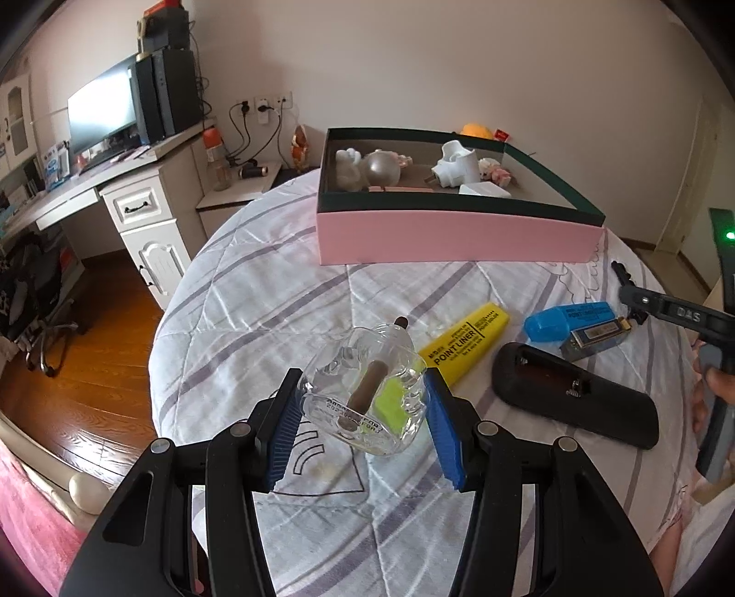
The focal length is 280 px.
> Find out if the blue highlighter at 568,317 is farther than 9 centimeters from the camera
Yes
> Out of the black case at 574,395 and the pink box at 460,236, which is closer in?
Should be the black case.
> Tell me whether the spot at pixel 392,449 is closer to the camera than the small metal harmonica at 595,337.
Yes
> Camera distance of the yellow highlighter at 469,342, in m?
Roughly 0.150 meters.
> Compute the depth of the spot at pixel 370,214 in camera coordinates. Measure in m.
I'd estimate 0.189 meters.
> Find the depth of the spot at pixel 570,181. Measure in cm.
Depth: 131.1 centimeters.
